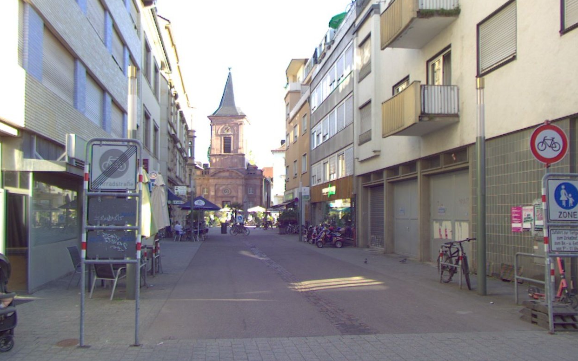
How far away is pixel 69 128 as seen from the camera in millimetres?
11914

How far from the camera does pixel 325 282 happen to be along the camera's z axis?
35.4ft

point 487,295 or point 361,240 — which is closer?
point 487,295

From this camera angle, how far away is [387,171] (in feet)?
68.5

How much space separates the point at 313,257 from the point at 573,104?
392 inches

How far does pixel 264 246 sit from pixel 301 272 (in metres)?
10.5

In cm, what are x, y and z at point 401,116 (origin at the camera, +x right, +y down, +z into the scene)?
(359, -196, 1510)

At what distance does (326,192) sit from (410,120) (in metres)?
16.2

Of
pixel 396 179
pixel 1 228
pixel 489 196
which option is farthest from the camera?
pixel 396 179

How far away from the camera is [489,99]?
12731 millimetres

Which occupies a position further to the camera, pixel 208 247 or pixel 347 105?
pixel 347 105

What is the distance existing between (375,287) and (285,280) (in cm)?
220

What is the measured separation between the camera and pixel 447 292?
31.0 ft

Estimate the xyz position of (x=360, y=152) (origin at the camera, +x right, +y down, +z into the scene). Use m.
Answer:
(3.54, -1.32, 23.12)

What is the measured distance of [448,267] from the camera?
11.2 m

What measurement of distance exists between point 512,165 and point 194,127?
176 ft

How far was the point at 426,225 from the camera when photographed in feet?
56.6

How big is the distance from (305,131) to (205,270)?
27.0 meters

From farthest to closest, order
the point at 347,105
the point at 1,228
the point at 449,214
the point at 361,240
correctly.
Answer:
the point at 347,105, the point at 361,240, the point at 449,214, the point at 1,228

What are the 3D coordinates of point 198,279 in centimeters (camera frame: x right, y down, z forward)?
(-221, 233, 1092)

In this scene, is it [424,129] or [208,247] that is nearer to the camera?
[424,129]

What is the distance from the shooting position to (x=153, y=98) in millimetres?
29357

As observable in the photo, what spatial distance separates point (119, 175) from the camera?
590cm
